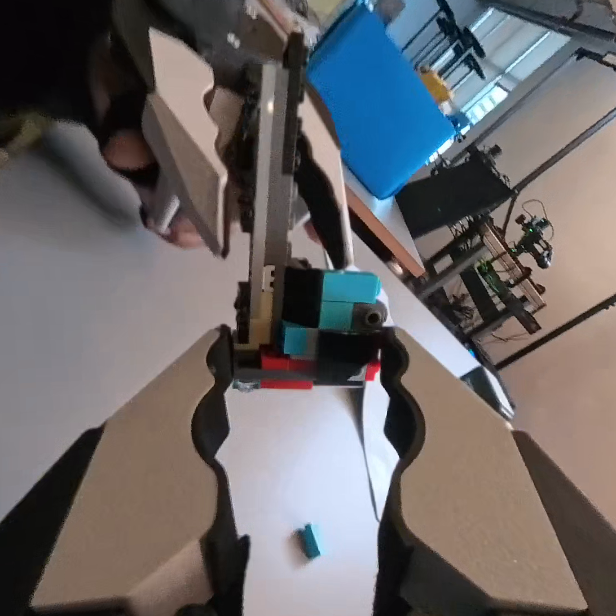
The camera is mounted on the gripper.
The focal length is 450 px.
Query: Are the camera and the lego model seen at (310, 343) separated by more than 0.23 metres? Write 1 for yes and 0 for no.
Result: 0
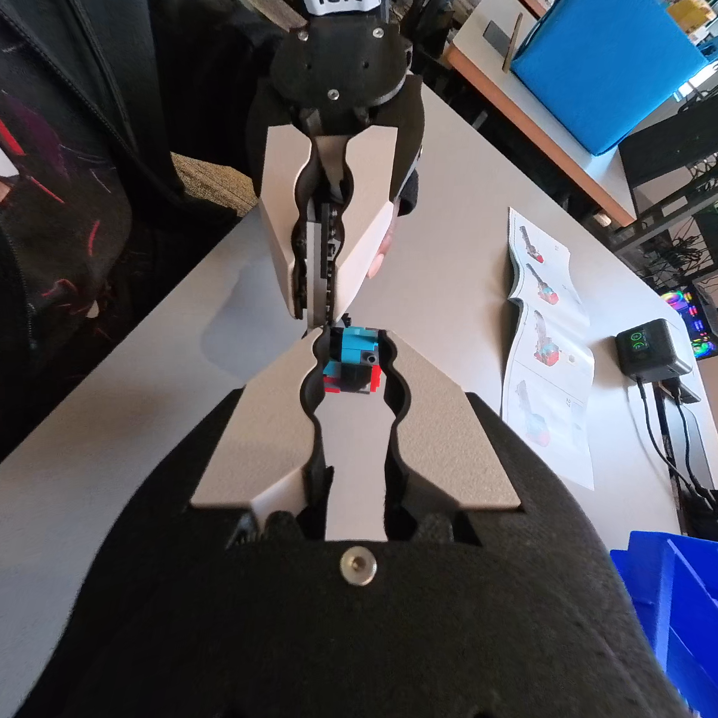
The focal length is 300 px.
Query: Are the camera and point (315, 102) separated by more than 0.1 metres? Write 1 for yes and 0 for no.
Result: 1
